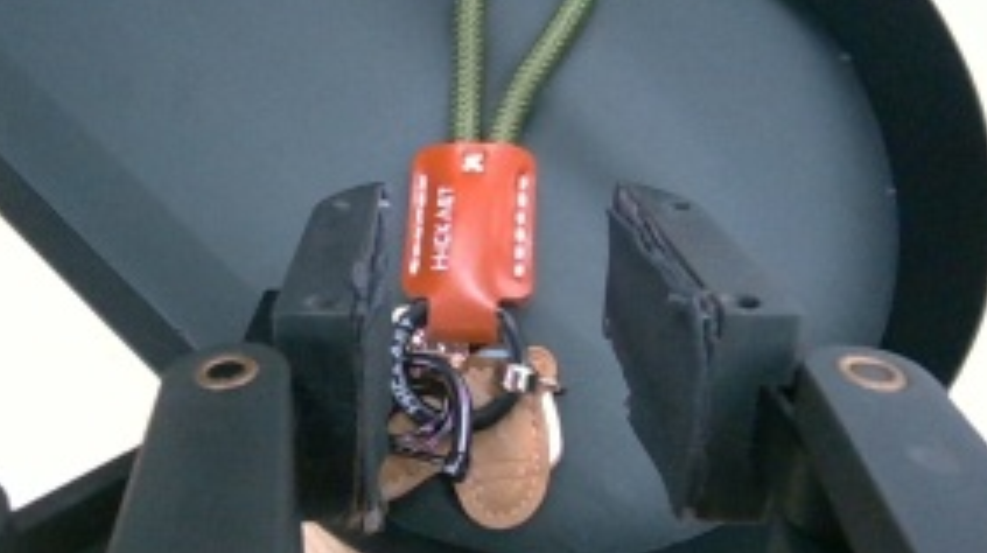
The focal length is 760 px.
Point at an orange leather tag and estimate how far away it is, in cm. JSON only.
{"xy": [470, 211], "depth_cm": 15.2}
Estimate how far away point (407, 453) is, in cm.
14.8
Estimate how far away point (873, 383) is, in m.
0.068
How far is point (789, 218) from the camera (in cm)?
16.2
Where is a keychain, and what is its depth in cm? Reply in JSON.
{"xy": [477, 383], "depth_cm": 15.0}
